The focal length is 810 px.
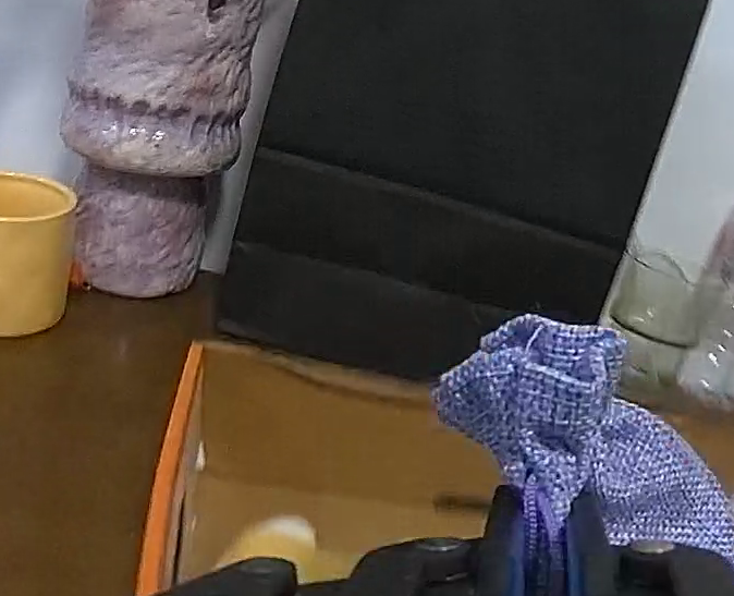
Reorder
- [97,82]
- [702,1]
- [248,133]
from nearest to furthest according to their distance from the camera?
1. [702,1]
2. [97,82]
3. [248,133]

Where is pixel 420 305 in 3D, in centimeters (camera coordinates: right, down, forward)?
(3.6, 0.5, 54.8)

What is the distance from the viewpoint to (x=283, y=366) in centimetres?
38.5

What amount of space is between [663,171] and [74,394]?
1.548ft

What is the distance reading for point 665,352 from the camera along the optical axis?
24.02 inches

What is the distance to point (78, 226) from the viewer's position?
56.4 cm

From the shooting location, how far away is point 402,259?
541 mm

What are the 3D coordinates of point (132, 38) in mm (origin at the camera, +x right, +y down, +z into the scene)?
(-157, -164, 493)

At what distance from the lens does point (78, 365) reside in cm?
47.1

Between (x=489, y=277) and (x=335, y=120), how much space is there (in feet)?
0.477

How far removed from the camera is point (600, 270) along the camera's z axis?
530 millimetres

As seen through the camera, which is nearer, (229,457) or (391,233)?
(229,457)

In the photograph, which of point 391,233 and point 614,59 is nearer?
point 614,59

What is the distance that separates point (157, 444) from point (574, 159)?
12.23 inches

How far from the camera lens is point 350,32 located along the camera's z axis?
0.499m

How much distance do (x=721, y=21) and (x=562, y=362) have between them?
0.542 metres

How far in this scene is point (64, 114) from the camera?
1.754 ft

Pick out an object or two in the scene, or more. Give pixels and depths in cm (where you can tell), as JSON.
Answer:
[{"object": "open box", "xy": [164, 506], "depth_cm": 26.2}, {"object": "purple pouch", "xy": [607, 450]}]
